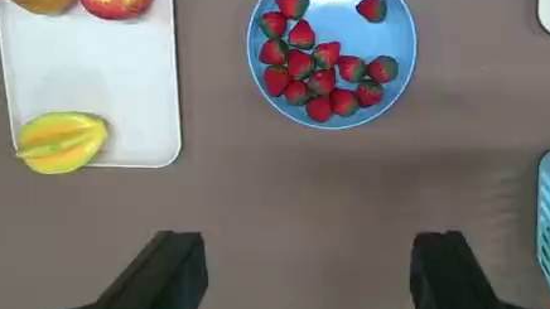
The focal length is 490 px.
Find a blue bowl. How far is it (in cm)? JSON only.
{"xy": [332, 15], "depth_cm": 58.4}
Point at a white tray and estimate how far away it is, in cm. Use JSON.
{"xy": [71, 62], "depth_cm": 61.1}
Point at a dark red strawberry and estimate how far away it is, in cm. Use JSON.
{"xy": [371, 8], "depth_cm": 56.7}
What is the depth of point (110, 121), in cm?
62.4
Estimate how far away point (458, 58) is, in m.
0.59
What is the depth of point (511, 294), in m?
0.65
